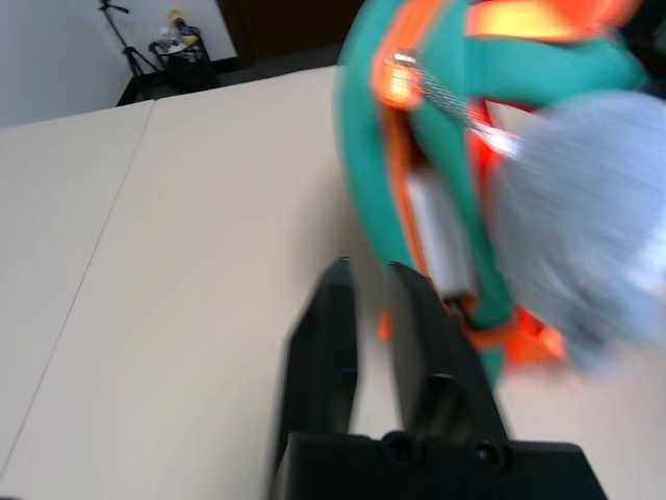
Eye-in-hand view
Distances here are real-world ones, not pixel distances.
The point at (407,83) lies at a distance from the point at (420,401) of about thirteen centimetres.
The camera's distance to the point at (383,391) comes out to thirty-two centimetres.
In this image, the depth of the point at (346,248) is roughly forty centimetres.
Comparing the point at (407,83) with the point at (420,401), the nearer to the camera is the point at (420,401).
The point at (346,248) lies at a distance from the point at (303,353) of about thirty-two centimetres.
